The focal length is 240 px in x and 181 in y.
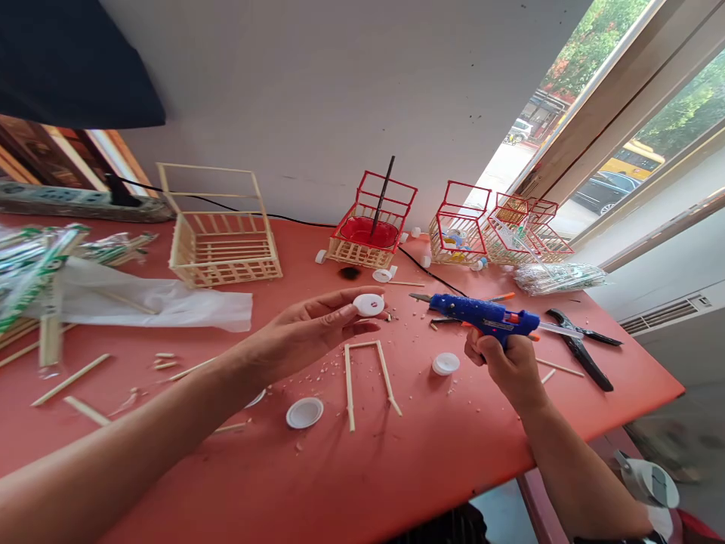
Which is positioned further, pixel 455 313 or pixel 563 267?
pixel 563 267

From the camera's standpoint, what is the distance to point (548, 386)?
0.991ft

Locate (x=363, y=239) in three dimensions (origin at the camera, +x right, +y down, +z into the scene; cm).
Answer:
(0.4, -7.5, 44.9)

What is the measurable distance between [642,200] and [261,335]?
51.96 inches

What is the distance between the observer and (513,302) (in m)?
0.43

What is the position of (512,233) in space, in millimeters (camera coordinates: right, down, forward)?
(353, -124, 507)

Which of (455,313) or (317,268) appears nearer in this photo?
(455,313)

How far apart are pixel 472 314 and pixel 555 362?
0.29 metres

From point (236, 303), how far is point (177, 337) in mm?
113

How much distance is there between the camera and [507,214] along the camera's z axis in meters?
0.63

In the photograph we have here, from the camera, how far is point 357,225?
1.511 feet

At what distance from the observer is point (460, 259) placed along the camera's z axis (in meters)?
0.46

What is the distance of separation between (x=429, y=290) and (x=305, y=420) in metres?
0.28

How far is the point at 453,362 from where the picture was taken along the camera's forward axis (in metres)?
0.30

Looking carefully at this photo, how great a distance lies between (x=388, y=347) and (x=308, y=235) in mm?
307

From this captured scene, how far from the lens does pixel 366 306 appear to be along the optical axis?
0.822 feet

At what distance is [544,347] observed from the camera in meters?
0.35

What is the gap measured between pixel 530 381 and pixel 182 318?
1.265ft

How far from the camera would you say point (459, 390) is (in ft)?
0.95

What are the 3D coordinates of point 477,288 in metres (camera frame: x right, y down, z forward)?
(0.231, 0.046, 0.454)
